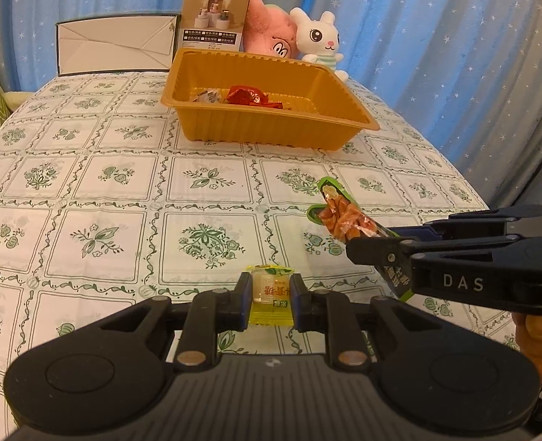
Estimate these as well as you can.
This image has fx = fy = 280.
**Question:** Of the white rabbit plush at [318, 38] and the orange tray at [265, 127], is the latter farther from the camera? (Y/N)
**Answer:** N

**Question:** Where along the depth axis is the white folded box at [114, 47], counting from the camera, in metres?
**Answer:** Estimated at 0.406 metres.

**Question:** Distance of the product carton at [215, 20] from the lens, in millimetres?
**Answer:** About 438 millimetres.

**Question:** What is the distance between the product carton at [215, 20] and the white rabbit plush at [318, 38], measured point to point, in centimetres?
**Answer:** 21.9 centimetres or so.

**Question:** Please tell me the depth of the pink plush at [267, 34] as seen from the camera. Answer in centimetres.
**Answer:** Close to 49.5 centimetres.

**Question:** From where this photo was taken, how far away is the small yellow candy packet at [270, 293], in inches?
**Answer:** It's roughly 5.5 inches from the lens.

